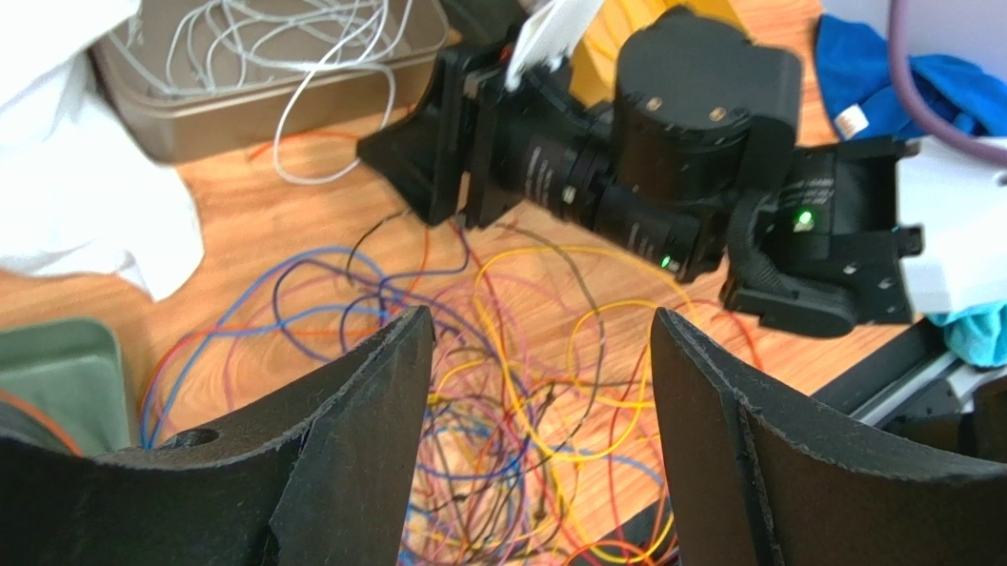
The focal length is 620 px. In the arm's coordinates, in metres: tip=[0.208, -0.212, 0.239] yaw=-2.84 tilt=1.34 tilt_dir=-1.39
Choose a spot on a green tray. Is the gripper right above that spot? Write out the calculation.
Green tray: pixel (50, 362)
Spot straight below the gripper: (359, 439)
Error right in the picture: about -0.146 m
Error up in the picture: about 0.023 m
Picture right, in the arm's axes = (cos(yaw), sin(yaw)) = (cos(-2.84), sin(-2.84)) = (-0.955, -0.297)
Picture up, in the arm's axes = (-sin(yaw), cos(yaw)) = (0.297, -0.955)
Move = error right * picture right + error up * picture up = -0.146 * (-0.955, -0.297) + 0.023 * (0.297, -0.955) = (0.146, 0.021) m
New position = tip + move = (0.208, -0.212) + (0.146, 0.021) = (0.354, -0.191) m
Distance to move = sqrt(0.146^2 + 0.021^2) = 0.148 m
Lined up (within 0.02 m)? 0.148 >= 0.02, so no
